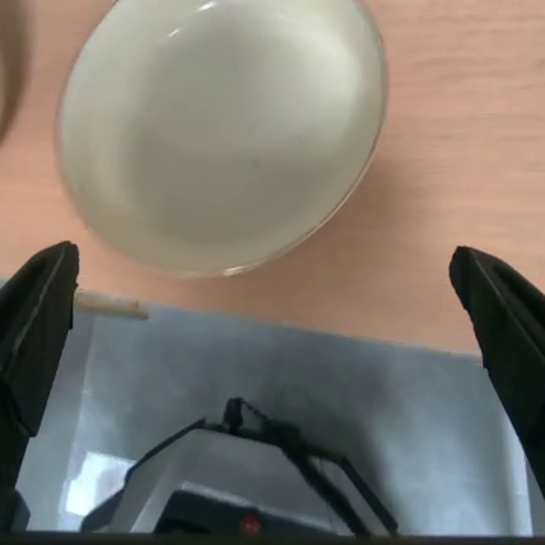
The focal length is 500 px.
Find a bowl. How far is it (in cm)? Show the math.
Position in the image: (224, 100)
Opposite edges: (56, 138), (377, 138)
Size in the image = 377 - 56 = 321 px
Real size ~ 14.3 cm
Distance from the camera = focal length * real size / size in the image = 500 * 14.3 / 321 = 22.3 cm
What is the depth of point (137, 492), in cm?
88.1
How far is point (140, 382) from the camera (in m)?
1.043
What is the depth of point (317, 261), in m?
0.216
